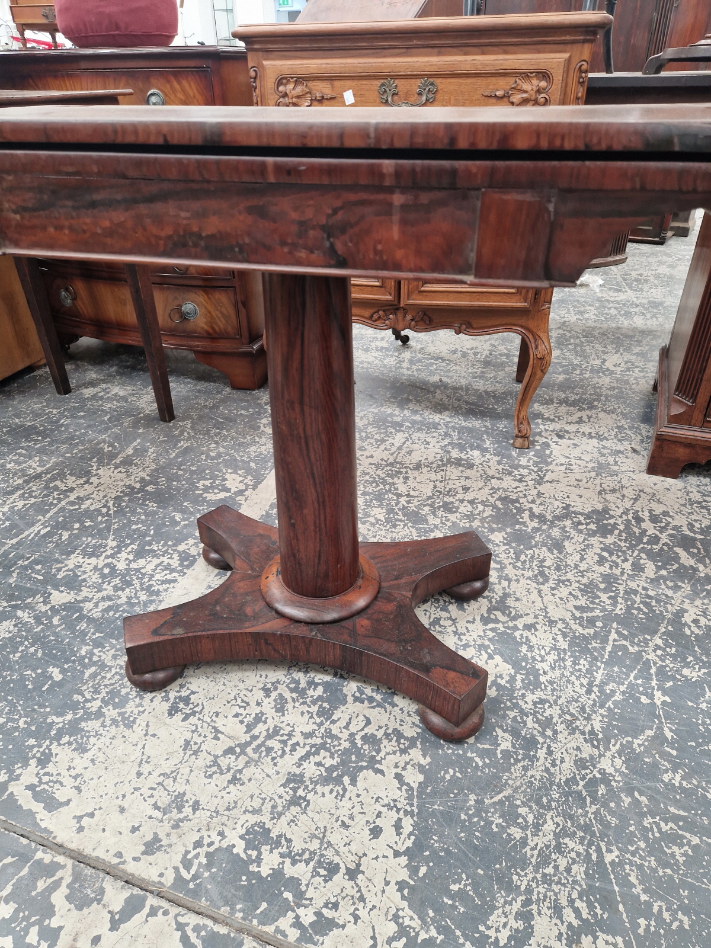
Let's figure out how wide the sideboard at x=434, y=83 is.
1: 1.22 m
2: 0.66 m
2

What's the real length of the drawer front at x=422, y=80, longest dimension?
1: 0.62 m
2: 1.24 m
1

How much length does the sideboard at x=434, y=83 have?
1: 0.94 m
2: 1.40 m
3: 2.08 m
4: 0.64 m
1

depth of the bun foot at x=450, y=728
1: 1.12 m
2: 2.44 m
1

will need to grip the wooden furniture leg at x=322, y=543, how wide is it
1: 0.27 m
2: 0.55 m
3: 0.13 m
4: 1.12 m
2

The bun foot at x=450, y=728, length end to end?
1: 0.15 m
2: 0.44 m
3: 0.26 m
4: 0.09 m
4

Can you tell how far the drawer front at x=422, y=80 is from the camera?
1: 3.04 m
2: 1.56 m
2

